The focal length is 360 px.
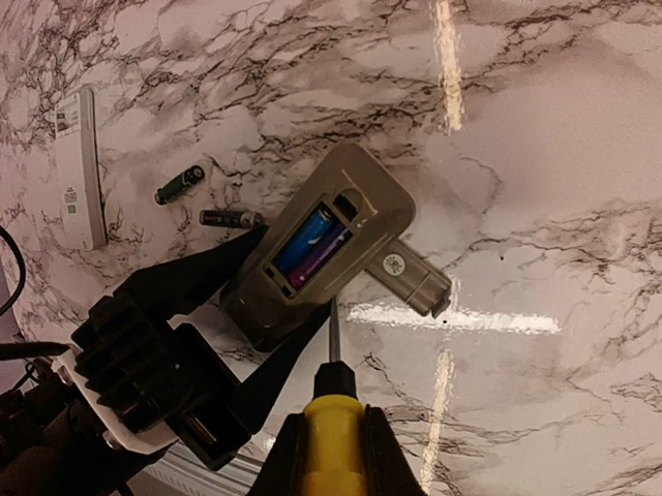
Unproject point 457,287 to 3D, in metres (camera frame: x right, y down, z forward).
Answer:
(0.068, 0.021, 0.172)

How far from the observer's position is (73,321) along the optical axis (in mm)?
344

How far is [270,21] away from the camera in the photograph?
17.2 cm

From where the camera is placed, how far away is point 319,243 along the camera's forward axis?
166 millimetres

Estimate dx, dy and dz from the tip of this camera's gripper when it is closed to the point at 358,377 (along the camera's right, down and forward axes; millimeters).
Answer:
(19, 30, 114)

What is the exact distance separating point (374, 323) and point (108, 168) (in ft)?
0.78

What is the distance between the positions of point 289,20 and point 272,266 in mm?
134

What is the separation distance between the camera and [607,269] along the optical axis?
138 mm

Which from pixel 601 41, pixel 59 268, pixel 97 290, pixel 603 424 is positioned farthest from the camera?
pixel 59 268

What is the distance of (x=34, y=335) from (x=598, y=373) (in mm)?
682

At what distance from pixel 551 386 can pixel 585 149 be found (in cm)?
12.9

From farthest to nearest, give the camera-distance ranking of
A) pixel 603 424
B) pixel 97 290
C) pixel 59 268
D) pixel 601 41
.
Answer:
pixel 59 268 → pixel 97 290 → pixel 603 424 → pixel 601 41

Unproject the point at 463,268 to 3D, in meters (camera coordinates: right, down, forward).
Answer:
(0.070, 0.011, 0.168)

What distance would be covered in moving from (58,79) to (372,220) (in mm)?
340

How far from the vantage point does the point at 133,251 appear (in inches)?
10.25

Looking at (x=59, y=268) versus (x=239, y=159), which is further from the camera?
(x=59, y=268)

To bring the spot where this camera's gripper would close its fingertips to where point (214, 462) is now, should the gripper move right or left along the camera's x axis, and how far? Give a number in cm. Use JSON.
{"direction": "left", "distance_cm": 5.2}

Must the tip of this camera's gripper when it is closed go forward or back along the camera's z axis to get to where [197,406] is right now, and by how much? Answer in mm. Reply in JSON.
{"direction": "forward", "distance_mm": 52}

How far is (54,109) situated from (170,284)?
0.898 ft

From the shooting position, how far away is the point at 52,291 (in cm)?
35.3

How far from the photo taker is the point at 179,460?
1.083 ft

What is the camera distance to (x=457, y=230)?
0.541 feet

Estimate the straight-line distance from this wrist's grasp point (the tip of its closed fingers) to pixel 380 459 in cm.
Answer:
2.8

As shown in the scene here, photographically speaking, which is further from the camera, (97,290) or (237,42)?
(97,290)

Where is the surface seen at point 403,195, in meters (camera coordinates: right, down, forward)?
(0.034, -0.021, 0.149)

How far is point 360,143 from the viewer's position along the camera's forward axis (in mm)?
172

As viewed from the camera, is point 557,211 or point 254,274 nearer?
point 557,211
